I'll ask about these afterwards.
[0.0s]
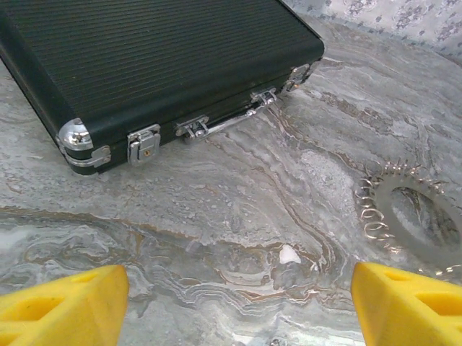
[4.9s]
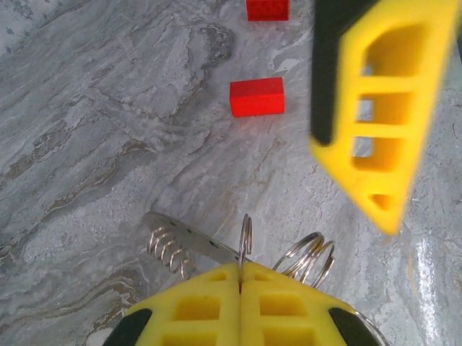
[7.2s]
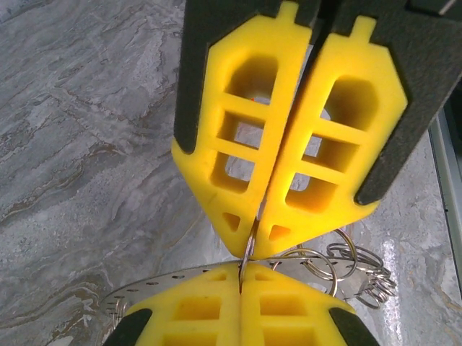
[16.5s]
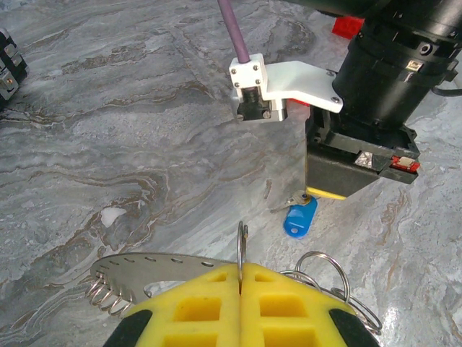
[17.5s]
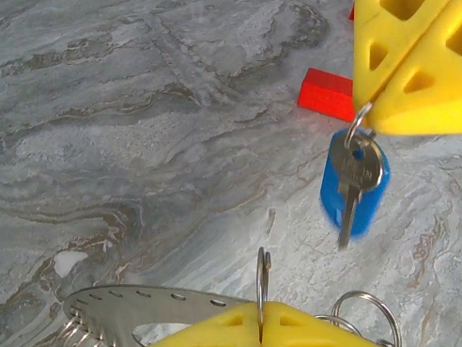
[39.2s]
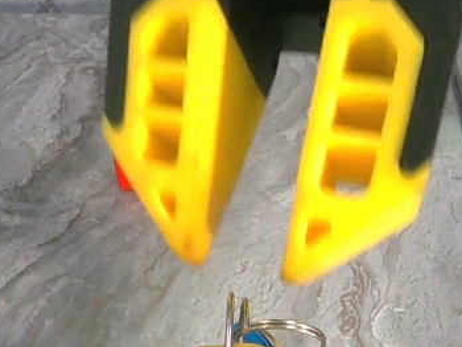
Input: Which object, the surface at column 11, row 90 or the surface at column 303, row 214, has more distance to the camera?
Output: the surface at column 11, row 90
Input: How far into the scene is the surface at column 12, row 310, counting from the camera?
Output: 11.5 in
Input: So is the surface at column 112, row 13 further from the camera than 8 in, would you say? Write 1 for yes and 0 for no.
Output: 0
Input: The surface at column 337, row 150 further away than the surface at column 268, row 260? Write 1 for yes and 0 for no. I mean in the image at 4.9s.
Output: 0
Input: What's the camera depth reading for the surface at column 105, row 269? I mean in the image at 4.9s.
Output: 10.0 in
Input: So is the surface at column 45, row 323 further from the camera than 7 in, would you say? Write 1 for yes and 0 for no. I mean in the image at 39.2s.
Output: 1
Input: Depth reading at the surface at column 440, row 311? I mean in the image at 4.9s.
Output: 7.8 in
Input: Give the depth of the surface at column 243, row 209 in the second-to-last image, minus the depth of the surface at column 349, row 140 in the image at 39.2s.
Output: 7.4 in
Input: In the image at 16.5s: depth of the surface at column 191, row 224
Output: 10.0 in
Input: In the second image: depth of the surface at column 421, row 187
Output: 9.9 in
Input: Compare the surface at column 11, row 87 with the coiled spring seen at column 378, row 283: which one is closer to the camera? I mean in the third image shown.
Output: the coiled spring seen at column 378, row 283
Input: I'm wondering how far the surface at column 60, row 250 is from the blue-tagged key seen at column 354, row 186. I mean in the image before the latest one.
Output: 9.0 in
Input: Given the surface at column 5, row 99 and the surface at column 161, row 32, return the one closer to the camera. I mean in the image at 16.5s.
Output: the surface at column 5, row 99
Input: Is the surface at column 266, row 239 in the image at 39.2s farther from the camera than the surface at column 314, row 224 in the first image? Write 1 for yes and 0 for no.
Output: 1
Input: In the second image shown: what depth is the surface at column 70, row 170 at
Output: 12.9 in
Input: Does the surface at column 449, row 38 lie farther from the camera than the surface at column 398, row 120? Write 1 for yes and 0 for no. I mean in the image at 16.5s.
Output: 0
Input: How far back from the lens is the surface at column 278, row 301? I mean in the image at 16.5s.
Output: 2.8 in
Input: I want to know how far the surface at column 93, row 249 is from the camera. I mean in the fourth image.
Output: 9.2 in
